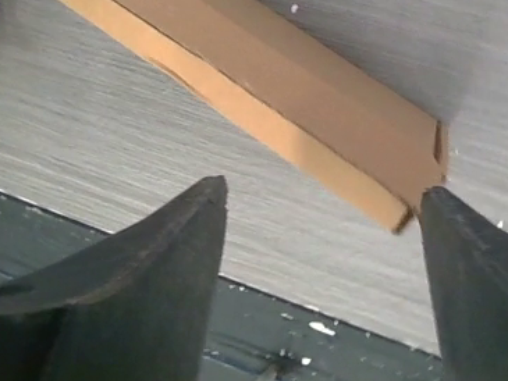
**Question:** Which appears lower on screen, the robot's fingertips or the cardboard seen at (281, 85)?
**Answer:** the robot's fingertips

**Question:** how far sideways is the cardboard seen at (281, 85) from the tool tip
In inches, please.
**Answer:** 0.7 in to the left

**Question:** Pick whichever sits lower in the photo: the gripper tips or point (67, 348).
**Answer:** point (67, 348)

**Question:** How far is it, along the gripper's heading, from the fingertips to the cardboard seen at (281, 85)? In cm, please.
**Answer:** 7.1 cm

